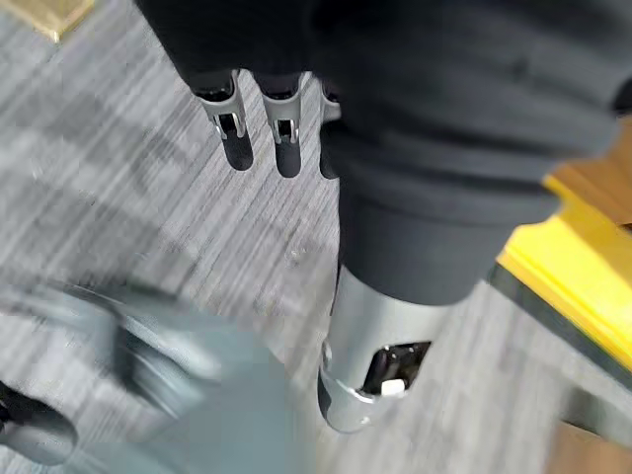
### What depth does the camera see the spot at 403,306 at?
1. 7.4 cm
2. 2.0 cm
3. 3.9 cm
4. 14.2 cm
1. 7.4 cm

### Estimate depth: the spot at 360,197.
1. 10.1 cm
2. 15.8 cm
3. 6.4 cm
3. 6.4 cm

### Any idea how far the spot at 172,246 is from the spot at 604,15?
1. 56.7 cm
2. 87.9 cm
1. 56.7 cm

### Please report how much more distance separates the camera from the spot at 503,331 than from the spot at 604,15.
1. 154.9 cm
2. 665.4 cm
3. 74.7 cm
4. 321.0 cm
3. 74.7 cm

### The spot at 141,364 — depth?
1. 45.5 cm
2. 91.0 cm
1. 45.5 cm

